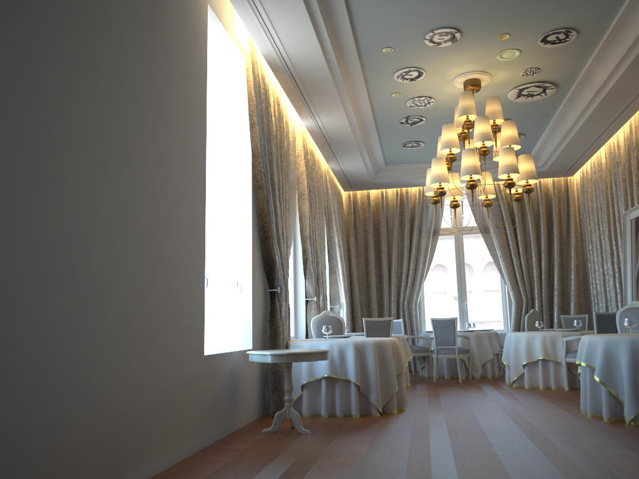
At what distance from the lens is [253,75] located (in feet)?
21.2

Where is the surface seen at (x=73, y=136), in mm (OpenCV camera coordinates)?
(-1374, -573, 3088)

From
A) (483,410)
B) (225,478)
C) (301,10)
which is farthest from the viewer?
(483,410)

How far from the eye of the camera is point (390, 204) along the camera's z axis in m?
12.7

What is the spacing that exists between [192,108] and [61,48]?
1785 millimetres

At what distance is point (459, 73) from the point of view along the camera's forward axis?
24.5 ft

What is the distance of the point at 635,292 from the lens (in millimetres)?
8168

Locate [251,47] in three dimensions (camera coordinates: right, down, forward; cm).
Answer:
(-80, -225, 648)

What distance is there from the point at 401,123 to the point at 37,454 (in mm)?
7641

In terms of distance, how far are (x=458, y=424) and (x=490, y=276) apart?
45.0ft

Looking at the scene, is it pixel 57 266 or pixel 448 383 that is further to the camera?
pixel 448 383

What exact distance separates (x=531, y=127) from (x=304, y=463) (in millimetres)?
7596

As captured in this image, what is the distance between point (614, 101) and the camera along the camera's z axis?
25.8 ft

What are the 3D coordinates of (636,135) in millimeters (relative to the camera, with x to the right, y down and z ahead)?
(4997, -1646, 8715)

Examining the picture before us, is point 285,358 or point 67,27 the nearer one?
point 67,27

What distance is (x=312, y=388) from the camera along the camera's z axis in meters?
6.27

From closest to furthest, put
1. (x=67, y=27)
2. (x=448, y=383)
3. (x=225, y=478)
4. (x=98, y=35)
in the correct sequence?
(x=67, y=27) < (x=98, y=35) < (x=225, y=478) < (x=448, y=383)

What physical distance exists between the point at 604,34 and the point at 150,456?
21.5 ft

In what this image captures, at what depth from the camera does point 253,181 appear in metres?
6.43

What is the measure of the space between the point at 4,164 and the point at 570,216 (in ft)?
37.6

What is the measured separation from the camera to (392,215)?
12676mm

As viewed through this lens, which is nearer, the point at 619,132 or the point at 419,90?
the point at 419,90

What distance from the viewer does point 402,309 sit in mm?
12044
